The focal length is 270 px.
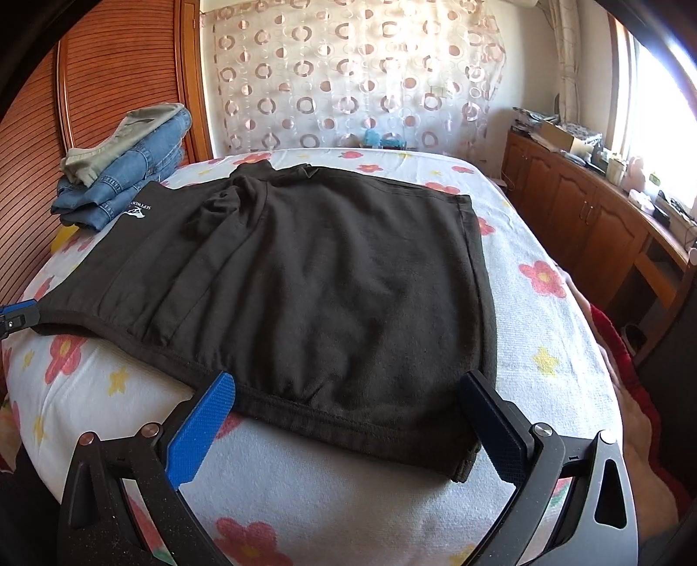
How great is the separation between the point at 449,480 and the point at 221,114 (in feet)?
8.24

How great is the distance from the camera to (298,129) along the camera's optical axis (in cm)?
181.5

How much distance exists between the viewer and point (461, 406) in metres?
0.10

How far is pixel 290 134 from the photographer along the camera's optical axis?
72.51 inches

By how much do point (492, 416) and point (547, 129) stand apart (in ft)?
6.53

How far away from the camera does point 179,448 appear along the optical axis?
0.210 feet

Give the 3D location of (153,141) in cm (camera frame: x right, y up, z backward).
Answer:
(-28.8, 24.6, -29.6)

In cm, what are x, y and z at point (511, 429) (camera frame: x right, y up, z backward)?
(5.2, -3.9, -7.0)

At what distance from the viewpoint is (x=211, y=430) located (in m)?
0.09

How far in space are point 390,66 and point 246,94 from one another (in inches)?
43.28

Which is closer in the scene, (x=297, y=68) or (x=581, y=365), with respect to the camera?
(x=581, y=365)

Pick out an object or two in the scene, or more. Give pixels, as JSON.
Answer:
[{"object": "wooden sideboard", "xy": [601, 227]}]

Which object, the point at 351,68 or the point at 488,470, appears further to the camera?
the point at 351,68

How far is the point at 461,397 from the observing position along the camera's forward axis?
103mm

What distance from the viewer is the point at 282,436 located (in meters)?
0.10

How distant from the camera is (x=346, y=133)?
1810 mm

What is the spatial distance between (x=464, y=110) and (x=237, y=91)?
1.72 m

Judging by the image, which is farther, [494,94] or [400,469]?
[494,94]
